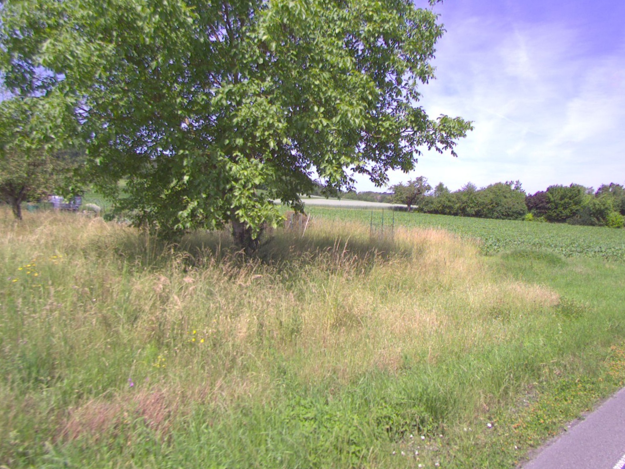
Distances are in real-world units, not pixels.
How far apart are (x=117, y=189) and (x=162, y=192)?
128 centimetres

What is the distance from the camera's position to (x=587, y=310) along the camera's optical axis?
9.14m

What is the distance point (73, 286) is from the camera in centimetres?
566

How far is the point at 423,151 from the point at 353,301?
5.08 metres

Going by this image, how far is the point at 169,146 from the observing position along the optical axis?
377 inches

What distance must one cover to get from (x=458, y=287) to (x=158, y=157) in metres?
8.54

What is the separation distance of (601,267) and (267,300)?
16.4 meters

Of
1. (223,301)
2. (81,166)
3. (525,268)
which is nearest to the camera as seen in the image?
(223,301)

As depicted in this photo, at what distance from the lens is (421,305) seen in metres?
8.19

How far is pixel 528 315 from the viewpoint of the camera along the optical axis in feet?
27.6

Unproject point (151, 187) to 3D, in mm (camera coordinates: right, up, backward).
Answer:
(-4400, 1249, -11736)

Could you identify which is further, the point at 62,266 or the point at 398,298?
the point at 398,298

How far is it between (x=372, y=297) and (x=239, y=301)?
2.34 meters

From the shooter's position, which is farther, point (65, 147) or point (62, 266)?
point (65, 147)

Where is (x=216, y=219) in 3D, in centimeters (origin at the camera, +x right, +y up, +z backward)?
(-183, 28, -824)

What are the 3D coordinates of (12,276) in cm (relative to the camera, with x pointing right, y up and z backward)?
(-439, -60, -623)

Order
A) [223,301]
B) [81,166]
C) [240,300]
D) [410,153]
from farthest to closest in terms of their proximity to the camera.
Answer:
[410,153] > [81,166] > [223,301] > [240,300]

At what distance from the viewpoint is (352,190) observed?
43.0 feet

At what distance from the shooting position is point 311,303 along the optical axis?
7.64 meters

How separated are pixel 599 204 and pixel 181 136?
86.6 metres

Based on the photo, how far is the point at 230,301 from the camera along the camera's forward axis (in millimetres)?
6374

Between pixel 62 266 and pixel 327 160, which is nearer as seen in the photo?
pixel 62 266

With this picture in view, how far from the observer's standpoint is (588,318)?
7.47 meters
